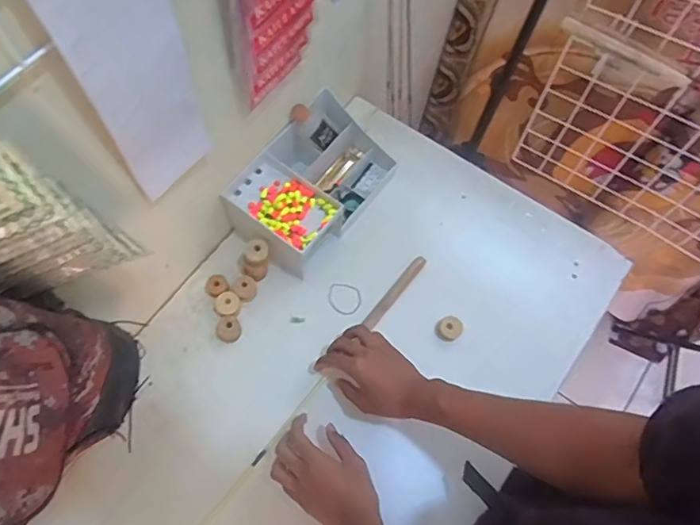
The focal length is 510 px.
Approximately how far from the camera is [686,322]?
1306mm

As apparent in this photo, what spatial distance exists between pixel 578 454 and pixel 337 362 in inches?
10.84

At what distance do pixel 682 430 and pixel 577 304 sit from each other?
17.57 inches

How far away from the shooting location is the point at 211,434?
25.95 inches

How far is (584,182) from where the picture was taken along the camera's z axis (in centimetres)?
106.9

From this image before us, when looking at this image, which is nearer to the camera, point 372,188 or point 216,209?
point 216,209

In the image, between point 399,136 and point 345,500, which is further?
point 399,136

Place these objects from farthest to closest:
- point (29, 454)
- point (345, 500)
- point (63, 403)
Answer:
point (345, 500) > point (63, 403) > point (29, 454)

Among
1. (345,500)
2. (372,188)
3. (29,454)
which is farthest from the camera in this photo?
(372,188)

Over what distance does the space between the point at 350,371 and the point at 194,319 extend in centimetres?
24.0

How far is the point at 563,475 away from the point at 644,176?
742mm

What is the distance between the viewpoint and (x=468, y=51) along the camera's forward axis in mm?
1078

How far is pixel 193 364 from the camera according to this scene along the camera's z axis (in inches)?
26.65

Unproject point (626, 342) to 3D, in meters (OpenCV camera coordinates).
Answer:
(0.727, 0.213, 1.425)

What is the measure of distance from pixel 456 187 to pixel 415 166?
72 millimetres

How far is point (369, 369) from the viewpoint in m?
0.595

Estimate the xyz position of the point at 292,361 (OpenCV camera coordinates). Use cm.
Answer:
(-7.9, 13.5, 69.3)

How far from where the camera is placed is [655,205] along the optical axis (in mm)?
1020

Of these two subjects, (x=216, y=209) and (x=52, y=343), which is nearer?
(x=52, y=343)

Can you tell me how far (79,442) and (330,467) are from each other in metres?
0.258

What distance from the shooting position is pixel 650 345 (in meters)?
1.389

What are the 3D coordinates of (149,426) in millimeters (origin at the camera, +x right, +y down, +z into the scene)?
(-262, 214, 645)

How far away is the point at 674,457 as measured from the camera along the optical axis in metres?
0.329
